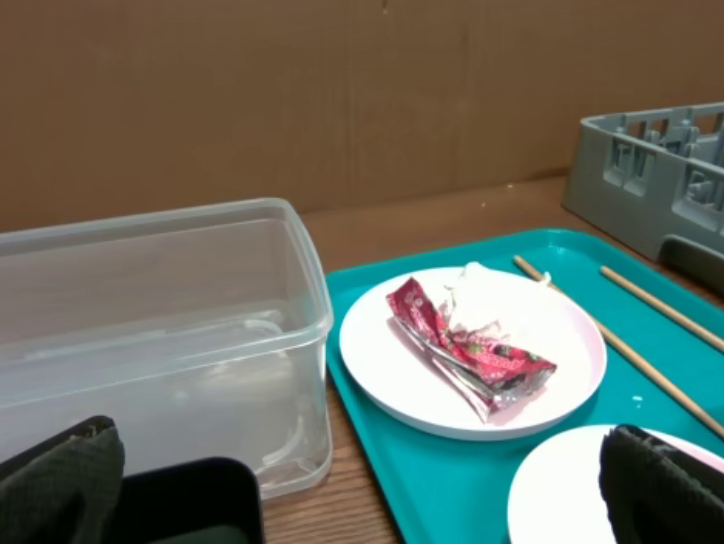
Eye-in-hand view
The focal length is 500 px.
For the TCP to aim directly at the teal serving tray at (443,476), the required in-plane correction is 46 mm right and 161 mm down.
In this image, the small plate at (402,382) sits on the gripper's right.
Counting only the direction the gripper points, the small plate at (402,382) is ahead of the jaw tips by 205 mm.
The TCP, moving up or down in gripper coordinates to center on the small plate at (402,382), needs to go 151 mm down.
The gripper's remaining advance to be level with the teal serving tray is 133 mm.
